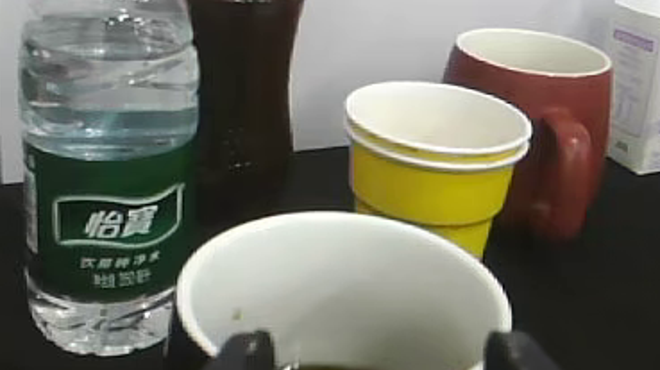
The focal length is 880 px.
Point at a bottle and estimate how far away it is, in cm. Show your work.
Position in the image: (110, 65)
Opposite edges: (20, 99), (195, 99)
Span in pixels = 195 - 20 = 175 px
True span ~ 5.6 cm
Distance from the camera = focal length * true span / span in pixels = 880 * 5.6 / 175 = 28.2 cm
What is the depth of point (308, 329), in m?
0.230
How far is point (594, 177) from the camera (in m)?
0.409
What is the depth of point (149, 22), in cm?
28.5
